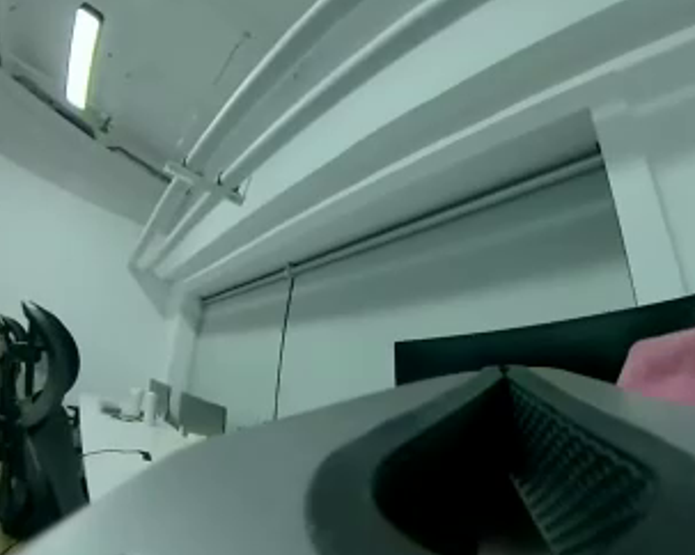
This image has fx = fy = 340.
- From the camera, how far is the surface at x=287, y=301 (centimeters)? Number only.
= 208
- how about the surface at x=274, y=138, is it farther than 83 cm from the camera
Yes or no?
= Yes
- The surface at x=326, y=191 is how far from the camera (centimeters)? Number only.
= 159
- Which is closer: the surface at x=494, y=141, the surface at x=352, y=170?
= surface at x=494, y=141
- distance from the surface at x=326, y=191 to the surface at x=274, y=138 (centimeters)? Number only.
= 34
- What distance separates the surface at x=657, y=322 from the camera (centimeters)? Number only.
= 24
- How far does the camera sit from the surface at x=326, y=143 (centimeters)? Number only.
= 146
